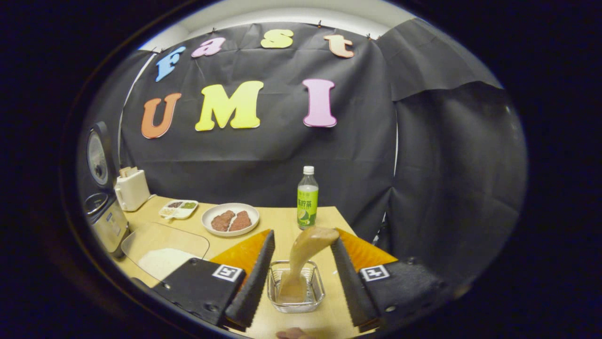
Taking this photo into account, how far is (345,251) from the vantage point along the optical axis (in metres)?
0.099

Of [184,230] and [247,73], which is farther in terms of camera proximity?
[247,73]

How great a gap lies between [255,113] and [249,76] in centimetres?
26.6

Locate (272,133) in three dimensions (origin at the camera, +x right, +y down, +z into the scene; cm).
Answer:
(-13.4, -20.9, 68.8)

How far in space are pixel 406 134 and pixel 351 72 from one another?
0.491 meters

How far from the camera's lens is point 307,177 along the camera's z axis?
0.426 m

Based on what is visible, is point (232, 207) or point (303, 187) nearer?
point (303, 187)

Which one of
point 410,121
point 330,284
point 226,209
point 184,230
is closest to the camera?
point 330,284

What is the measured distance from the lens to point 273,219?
0.508 m

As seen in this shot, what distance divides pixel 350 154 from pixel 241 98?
648 millimetres

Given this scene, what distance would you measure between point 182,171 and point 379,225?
122.5 cm

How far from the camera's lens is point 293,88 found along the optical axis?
0.659 meters

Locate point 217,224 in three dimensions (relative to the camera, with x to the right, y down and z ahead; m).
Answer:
(-0.268, 0.188, 0.411)

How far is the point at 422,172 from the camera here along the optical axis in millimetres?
557

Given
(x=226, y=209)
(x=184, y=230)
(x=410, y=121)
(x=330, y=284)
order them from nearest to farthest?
(x=330, y=284), (x=184, y=230), (x=226, y=209), (x=410, y=121)

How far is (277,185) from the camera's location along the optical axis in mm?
742

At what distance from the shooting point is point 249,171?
705mm

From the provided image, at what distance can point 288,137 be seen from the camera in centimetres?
69.3

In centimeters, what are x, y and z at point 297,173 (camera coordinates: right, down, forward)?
(-1.4, 0.0, 73.8)

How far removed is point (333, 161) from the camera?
2.418 feet

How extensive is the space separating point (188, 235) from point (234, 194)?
397mm

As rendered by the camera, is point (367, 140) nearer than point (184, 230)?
No

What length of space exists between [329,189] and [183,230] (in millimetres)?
687
